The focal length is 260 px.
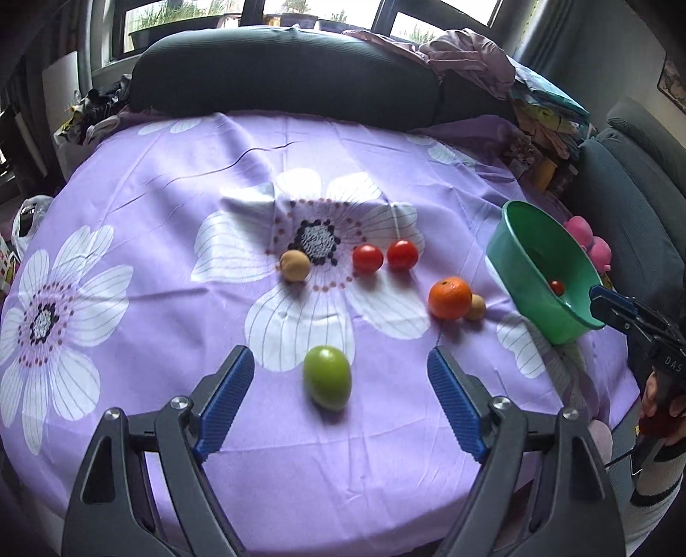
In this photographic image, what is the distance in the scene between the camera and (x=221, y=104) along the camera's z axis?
1.395 ft

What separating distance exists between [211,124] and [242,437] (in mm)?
491

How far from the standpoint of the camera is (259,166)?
293 millimetres

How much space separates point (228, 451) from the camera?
0.118 meters

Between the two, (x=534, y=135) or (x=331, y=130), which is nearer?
(x=331, y=130)

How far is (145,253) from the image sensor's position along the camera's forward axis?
0.201 metres

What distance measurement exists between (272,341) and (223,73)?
1.846 feet

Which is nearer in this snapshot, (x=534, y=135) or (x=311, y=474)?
(x=311, y=474)

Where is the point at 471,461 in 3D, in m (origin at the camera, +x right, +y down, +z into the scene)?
(0.092, 0.131, 0.141)

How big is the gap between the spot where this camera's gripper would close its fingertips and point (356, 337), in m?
0.083

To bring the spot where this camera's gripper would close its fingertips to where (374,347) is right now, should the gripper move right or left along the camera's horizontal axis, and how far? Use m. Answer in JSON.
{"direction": "right", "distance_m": 0.025}

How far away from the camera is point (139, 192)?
24.5 cm

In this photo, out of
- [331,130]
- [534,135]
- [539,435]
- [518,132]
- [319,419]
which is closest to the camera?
[539,435]

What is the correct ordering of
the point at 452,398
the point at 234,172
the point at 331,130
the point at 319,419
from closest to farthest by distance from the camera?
the point at 452,398
the point at 319,419
the point at 234,172
the point at 331,130

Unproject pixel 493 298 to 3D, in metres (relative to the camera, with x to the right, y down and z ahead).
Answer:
(0.157, 0.019, 0.246)

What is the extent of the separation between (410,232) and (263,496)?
0.277 metres

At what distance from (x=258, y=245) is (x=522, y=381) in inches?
11.07

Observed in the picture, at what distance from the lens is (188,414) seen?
0.064 meters

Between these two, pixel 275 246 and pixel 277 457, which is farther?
pixel 275 246

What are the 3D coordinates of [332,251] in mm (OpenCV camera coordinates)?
(-12, -28, 254)

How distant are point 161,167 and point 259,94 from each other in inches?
11.68

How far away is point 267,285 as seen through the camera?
0.707ft

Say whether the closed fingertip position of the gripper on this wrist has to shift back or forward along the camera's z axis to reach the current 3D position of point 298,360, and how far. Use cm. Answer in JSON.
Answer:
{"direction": "forward", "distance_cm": 5.2}

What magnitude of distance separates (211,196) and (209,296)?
120 millimetres

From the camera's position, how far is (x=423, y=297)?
255 mm

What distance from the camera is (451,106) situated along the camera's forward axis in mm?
537

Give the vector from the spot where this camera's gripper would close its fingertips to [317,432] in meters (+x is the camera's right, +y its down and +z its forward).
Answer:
(-0.017, 0.063, 0.018)
